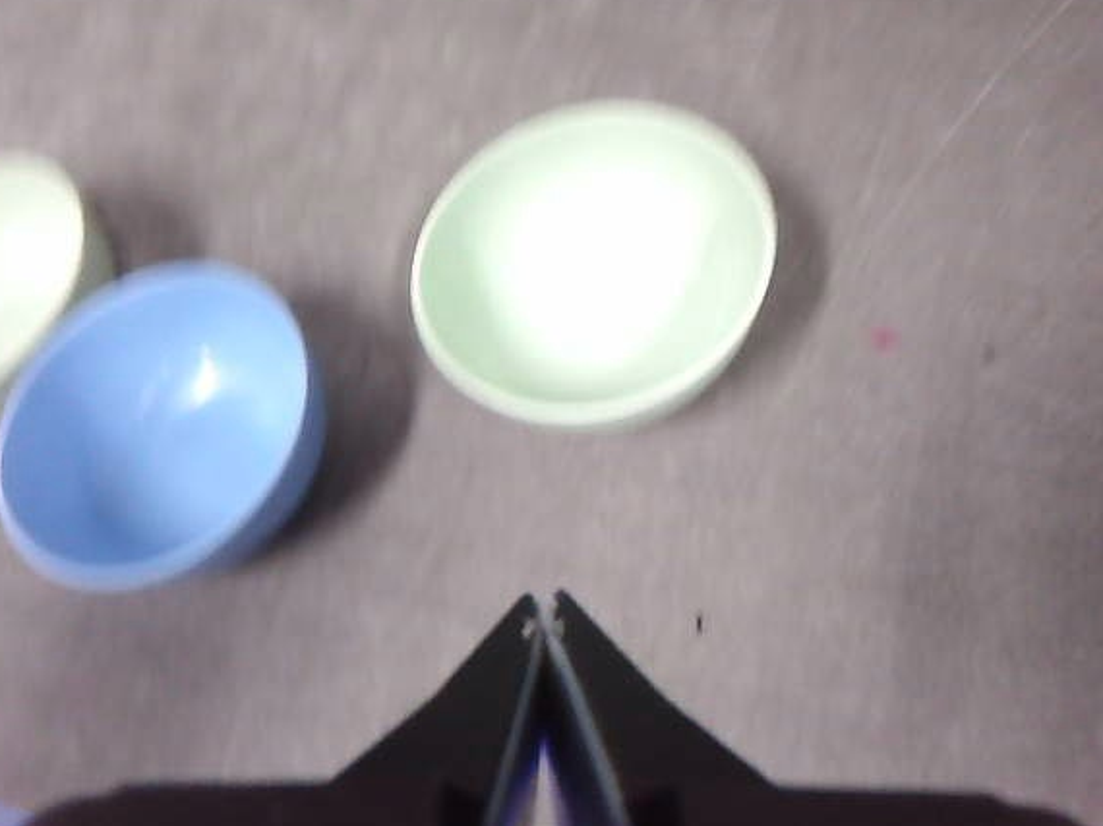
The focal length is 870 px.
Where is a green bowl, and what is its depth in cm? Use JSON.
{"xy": [593, 258], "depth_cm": 38.0}
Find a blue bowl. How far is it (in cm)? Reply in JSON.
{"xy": [153, 422], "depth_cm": 40.4}
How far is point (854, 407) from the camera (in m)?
0.333
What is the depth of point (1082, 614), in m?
0.289
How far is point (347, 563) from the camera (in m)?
0.362
